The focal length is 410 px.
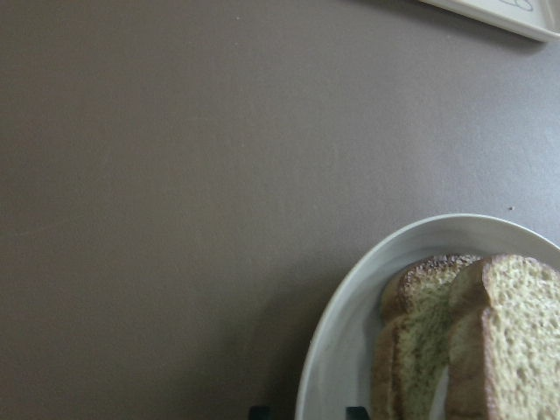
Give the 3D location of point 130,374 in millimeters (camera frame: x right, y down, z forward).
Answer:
(-57, 62, 155)

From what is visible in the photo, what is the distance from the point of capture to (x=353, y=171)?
0.722 feet

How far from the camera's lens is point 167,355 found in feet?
0.53

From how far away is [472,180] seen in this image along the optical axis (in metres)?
0.24

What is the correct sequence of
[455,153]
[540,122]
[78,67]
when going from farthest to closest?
[540,122] > [455,153] > [78,67]

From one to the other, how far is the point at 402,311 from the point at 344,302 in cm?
2.6

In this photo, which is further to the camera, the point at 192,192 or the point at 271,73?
the point at 271,73

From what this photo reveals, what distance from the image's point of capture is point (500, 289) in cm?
15.9

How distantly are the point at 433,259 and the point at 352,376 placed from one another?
6.6 centimetres

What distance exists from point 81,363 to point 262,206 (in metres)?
0.10

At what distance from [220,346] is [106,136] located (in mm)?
106

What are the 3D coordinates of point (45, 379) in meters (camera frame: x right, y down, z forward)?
(-0.085, 0.060, 0.146)

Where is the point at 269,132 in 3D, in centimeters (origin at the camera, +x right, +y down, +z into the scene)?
(-0.5, -4.1, 21.1)

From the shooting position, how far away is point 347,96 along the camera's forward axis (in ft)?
0.78

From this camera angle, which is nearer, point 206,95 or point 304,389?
point 304,389

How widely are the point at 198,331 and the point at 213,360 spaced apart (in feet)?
0.04

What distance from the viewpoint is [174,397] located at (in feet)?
0.52

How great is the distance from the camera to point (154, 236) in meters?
0.17

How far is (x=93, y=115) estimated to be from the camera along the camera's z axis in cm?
18.5

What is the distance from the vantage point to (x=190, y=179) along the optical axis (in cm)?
18.9

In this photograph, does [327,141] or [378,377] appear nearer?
[378,377]

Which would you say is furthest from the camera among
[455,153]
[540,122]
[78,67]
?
[540,122]

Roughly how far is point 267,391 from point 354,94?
16.7 cm
